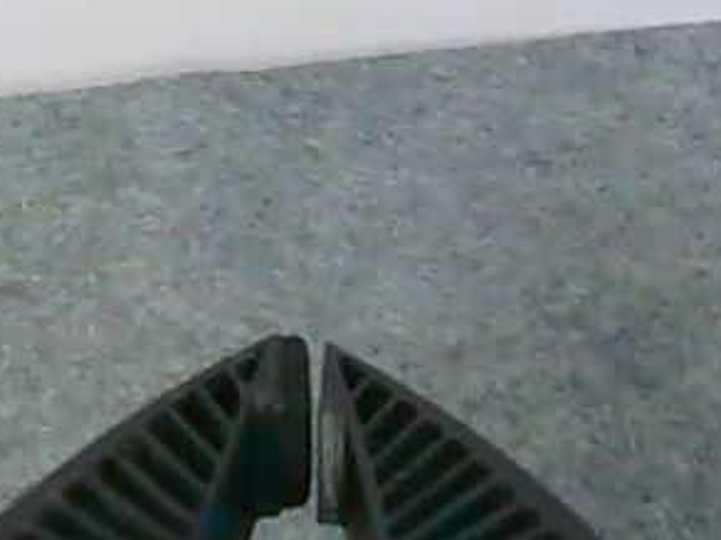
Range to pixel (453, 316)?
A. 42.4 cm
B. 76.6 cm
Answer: A
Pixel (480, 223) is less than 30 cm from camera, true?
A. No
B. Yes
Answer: A
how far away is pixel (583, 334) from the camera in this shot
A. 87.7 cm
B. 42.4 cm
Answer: B
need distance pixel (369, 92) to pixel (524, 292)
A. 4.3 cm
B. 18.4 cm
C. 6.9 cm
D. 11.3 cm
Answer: D
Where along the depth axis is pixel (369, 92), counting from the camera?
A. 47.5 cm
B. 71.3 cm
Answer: A
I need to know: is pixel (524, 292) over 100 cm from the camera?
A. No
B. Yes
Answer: A
